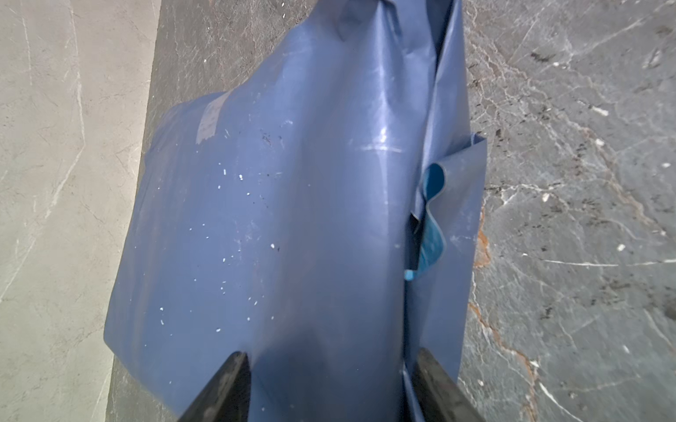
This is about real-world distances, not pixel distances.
The spot at pixel (345, 117) and the spot at pixel (479, 349) are 4 inches apart.
The spot at pixel (79, 89) and the spot at pixel (401, 129) are 21 inches apart.
The spot at pixel (542, 261) and the spot at pixel (430, 29) are 4 inches apart.
The range from the camera to the spot at pixel (79, 89) is 16 inches.
Seen from the camera, the spot at pixel (479, 349) lies at a depth of 5 inches.
Along the camera's viewing axis, the spot at pixel (345, 117) is 3 inches out.
From where the picture was taken, the spot at pixel (430, 29) is about 3 inches away.
Out of the spot at pixel (612, 61) and the spot at pixel (401, 129), the one further from the camera is the spot at pixel (612, 61).
